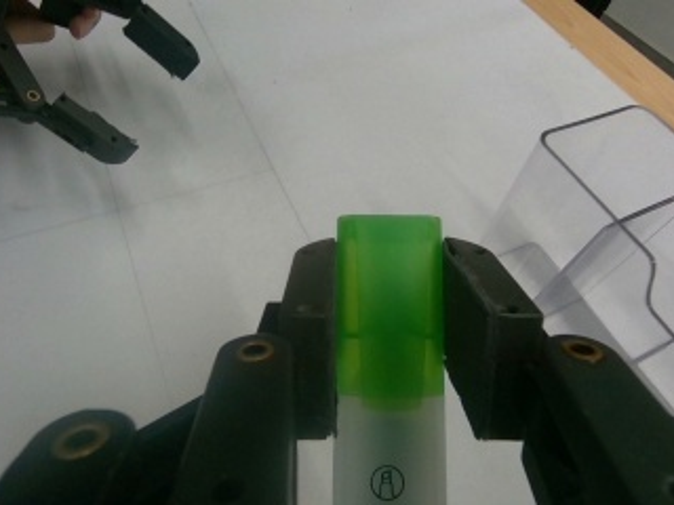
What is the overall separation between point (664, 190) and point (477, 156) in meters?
0.134

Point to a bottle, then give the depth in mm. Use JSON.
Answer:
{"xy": [388, 316], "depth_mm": 82}

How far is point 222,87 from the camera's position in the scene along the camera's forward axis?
1.054 ft

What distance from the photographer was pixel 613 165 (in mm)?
201

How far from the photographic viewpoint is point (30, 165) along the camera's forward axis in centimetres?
26.7

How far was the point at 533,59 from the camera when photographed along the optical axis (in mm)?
378

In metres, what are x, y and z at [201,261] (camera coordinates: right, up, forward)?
(-0.072, -0.005, 0.245)

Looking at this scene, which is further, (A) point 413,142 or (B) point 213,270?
(A) point 413,142

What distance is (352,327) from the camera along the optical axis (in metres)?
0.083

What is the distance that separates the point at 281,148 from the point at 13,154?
0.509ft

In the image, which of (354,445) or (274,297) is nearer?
(354,445)

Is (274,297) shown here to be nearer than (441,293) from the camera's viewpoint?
No

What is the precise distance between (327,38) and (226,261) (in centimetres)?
21.8

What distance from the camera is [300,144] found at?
0.980 ft

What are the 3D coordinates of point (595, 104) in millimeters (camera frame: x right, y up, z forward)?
(203, 117, 353)

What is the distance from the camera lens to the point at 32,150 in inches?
10.74

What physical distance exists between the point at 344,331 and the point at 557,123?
1.053ft

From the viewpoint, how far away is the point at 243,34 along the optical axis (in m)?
0.356
